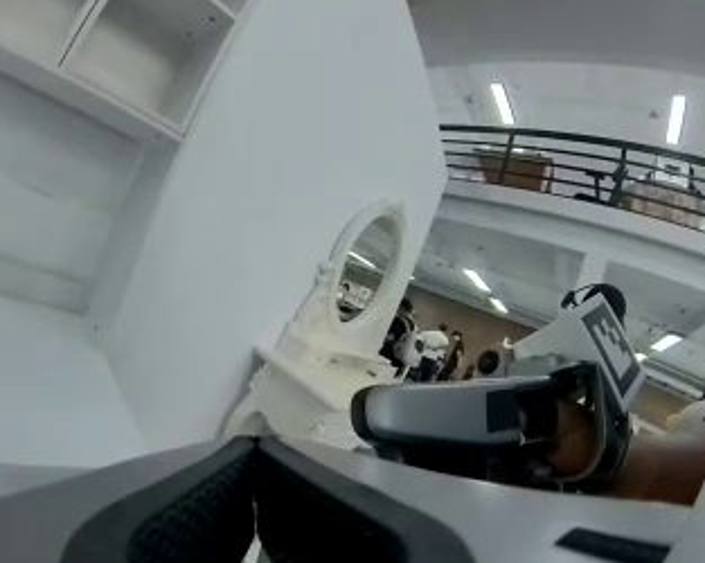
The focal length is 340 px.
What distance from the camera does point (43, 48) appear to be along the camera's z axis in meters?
0.462

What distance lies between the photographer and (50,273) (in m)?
0.636

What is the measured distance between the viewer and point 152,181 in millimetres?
664

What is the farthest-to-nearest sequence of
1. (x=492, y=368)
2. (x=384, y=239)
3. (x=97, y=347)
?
(x=384, y=239), (x=97, y=347), (x=492, y=368)

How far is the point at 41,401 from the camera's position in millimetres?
358

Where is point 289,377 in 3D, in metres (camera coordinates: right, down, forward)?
(-0.223, 0.358, 1.230)

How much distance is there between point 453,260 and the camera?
5.707 meters

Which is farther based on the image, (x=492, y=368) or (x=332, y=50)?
(x=332, y=50)

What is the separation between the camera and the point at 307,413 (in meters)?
1.146

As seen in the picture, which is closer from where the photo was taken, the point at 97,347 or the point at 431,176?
the point at 97,347

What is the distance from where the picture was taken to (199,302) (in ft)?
3.401

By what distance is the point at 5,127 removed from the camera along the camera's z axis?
0.458 meters

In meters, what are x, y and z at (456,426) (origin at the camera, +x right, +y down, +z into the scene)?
(0.049, 0.065, 0.153)

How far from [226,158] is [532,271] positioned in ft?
16.174

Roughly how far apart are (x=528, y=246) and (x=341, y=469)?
4.628 meters

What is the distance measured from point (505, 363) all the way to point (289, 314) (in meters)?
1.248

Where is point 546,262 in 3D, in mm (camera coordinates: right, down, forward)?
(2511, -227, 4376)

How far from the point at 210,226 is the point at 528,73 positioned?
18.989 feet

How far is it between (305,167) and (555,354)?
1168mm

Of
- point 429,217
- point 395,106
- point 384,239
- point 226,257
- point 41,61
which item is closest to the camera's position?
point 41,61

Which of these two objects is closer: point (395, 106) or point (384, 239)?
point (395, 106)

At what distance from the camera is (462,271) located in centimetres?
560.8

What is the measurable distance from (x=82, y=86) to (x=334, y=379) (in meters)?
1.284
